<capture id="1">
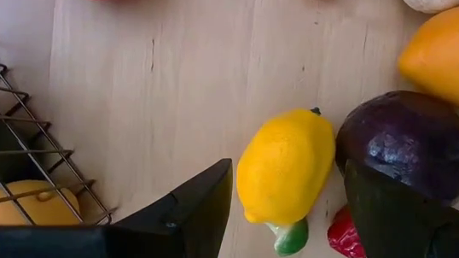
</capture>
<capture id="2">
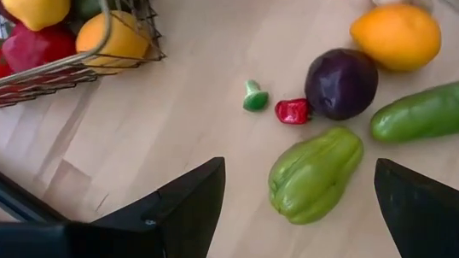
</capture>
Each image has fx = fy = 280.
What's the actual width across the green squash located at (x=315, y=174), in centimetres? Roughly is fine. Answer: approx. 6 cm
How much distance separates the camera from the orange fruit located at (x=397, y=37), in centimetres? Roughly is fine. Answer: approx. 23 cm
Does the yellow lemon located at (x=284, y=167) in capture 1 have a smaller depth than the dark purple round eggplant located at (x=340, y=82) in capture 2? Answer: yes
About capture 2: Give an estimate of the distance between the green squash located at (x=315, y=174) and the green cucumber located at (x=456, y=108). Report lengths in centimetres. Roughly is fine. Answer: approx. 14 cm
